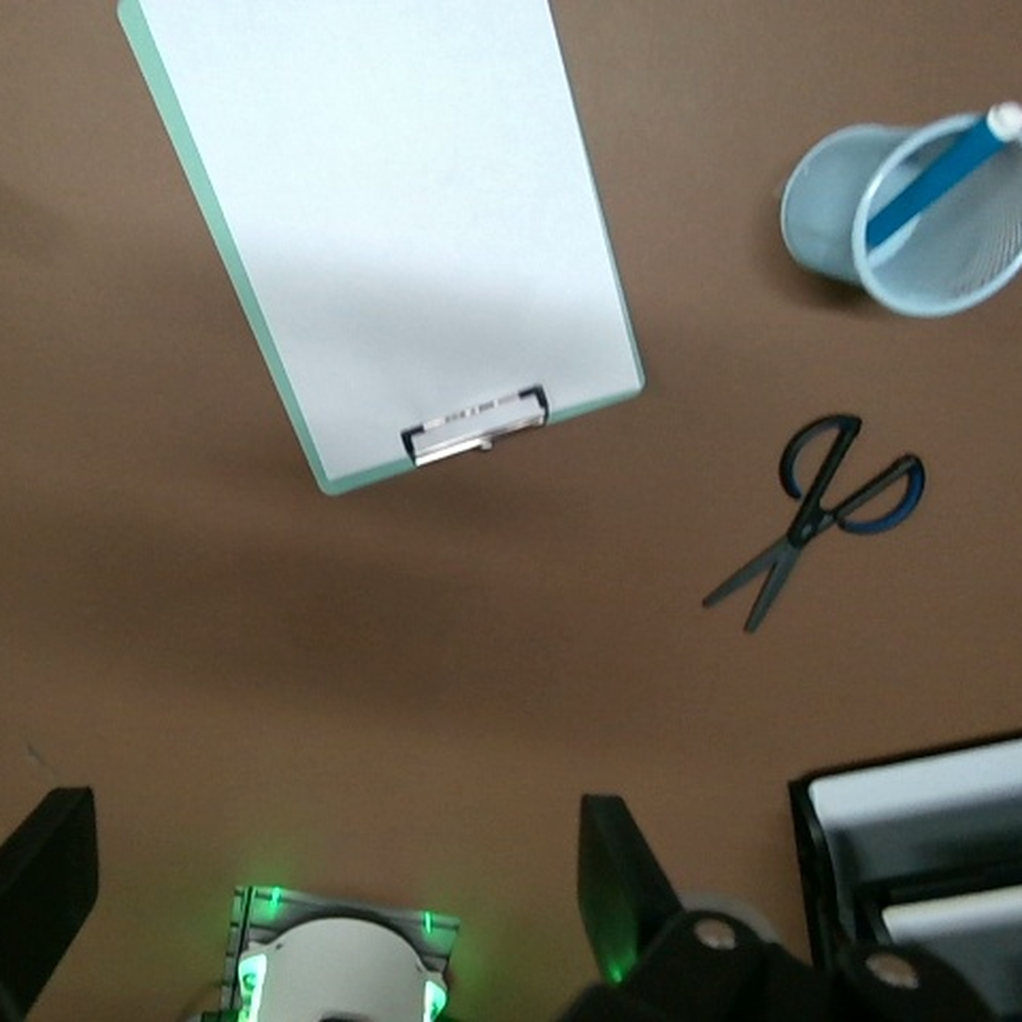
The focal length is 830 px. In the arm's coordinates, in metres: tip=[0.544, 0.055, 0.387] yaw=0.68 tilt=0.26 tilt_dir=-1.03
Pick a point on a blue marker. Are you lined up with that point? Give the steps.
Blue marker: at (937, 175)
Where the gripper would land: (396, 385)
Gap right in the picture ≈ 0.263 m
Gap up in the picture ≈ 0.120 m
Picture right, in the arm's axes = (cos(yaw), sin(yaw)) = (cos(0.68), sin(0.68)) = (0.778, 0.629)
Picture up, in the arm's axes = (-sin(yaw), cos(yaw)) = (-0.629, 0.778)
Move = gap right × picture right + gap up × picture up = 0.263 × (0.778, 0.629) + 0.120 × (-0.629, 0.778) = (0.129, 0.259) m
New position = tip + move = (0.544, 0.055) + (0.129, 0.259) = (0.673, 0.314) m
Length of the move = √(0.129² + 0.259²) = 0.289 m
Lined up (within 0.02 m)? 0.289 ≥ 0.02, so no
